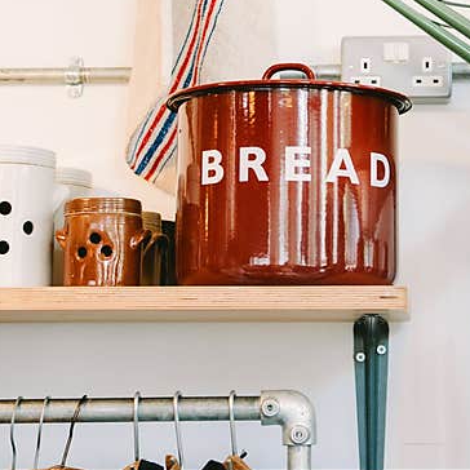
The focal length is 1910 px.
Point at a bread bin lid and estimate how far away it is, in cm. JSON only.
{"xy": [288, 85], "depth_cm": 217.0}
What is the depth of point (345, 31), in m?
2.644
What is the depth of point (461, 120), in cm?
261.9
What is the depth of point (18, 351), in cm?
257.9
